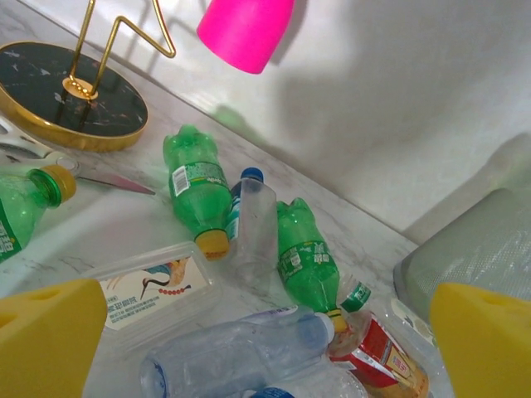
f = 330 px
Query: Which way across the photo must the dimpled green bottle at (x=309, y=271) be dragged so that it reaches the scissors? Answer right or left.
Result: Left
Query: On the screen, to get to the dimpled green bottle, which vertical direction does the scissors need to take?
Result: Down
